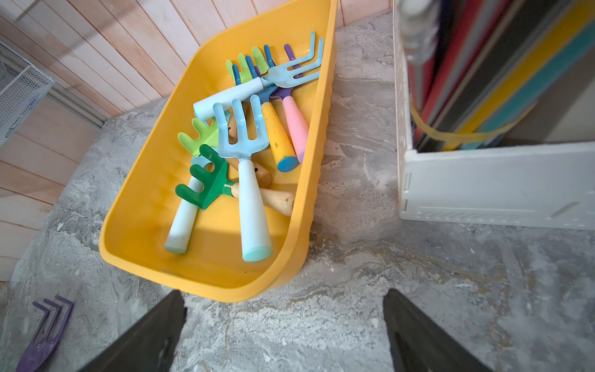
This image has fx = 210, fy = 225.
Of the pair the surface at 367,248 and the surface at 39,322, the one farther out is the surface at 39,322.
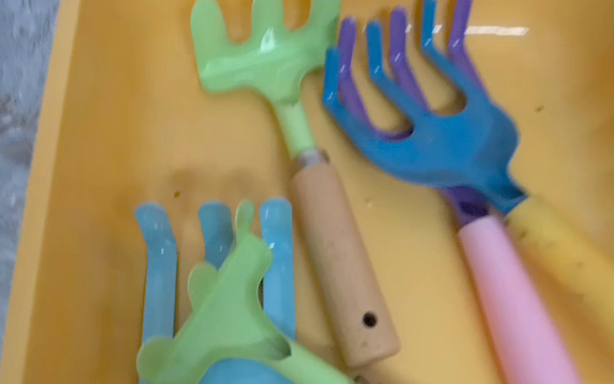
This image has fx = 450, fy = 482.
Of the pair the surface at 494,243 and the surface at 402,11, the one farther out is the surface at 402,11.
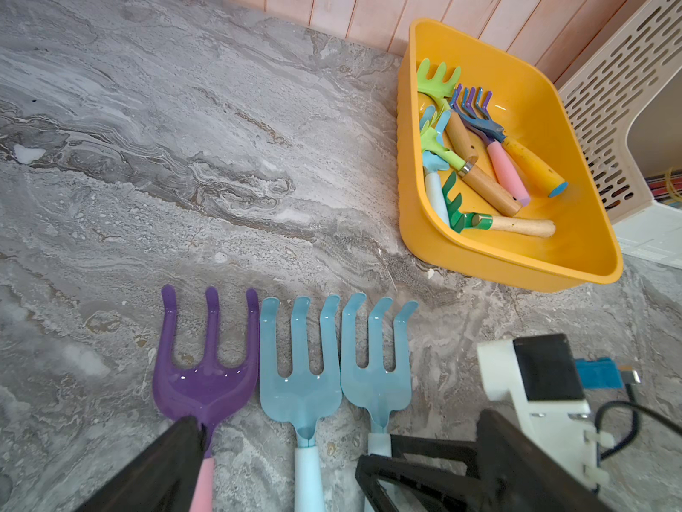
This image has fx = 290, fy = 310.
Of the pair the surface at 587,427 and the surface at 178,306, the one farther out is the surface at 178,306.
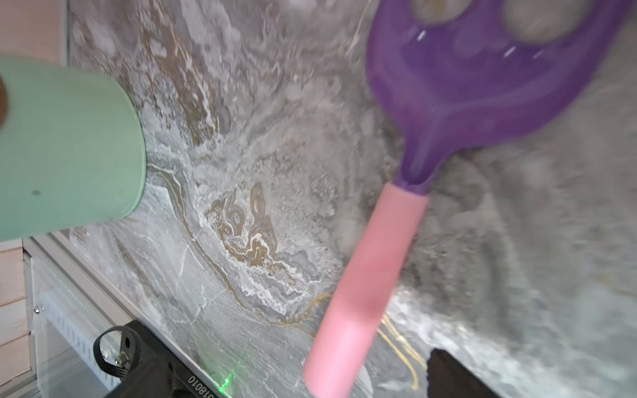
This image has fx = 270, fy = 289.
Of the pair the surface at 176,145 and the surface at 388,173, the one farther out is the surface at 176,145.
